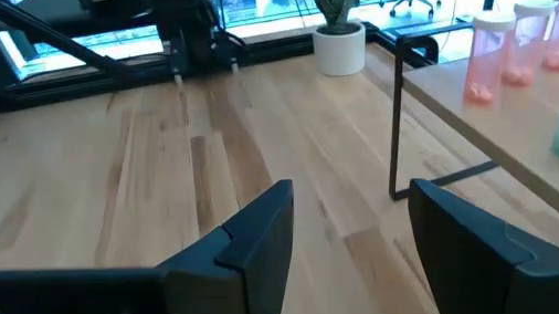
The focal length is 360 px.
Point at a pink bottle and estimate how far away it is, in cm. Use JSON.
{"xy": [494, 22], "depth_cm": 22.8}
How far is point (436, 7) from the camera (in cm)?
339.8
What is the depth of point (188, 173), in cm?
44.5
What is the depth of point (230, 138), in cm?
50.4
